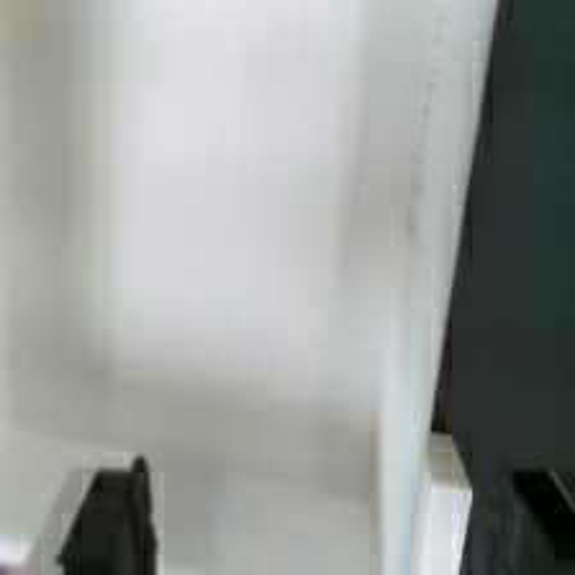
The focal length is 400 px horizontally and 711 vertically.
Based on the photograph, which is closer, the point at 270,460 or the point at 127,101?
the point at 127,101

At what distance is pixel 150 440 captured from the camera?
0.218 m

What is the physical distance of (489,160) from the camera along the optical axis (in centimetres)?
19.9

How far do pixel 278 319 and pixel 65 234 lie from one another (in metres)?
0.111

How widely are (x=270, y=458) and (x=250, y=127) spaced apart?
104 mm

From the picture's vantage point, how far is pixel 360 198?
202 millimetres

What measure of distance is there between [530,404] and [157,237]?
0.207 m

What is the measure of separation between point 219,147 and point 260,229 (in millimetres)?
30

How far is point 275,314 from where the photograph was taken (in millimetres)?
214

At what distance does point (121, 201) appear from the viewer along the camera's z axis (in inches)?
8.00

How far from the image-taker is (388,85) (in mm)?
192

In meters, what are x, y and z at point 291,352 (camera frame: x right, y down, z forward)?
(0.000, 0.021, 0.218)

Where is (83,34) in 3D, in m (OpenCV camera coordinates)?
(-0.097, -0.065, 0.189)

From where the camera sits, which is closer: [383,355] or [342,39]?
[342,39]

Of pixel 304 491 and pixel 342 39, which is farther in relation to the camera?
pixel 304 491

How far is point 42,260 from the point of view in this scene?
0.685ft

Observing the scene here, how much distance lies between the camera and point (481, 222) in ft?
0.674

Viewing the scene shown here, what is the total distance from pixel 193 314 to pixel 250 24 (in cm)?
8.7

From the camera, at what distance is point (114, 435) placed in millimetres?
199

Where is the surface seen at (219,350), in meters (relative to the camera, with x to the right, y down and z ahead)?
(-0.039, 0.020, 0.218)

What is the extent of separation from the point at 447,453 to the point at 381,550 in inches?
2.14
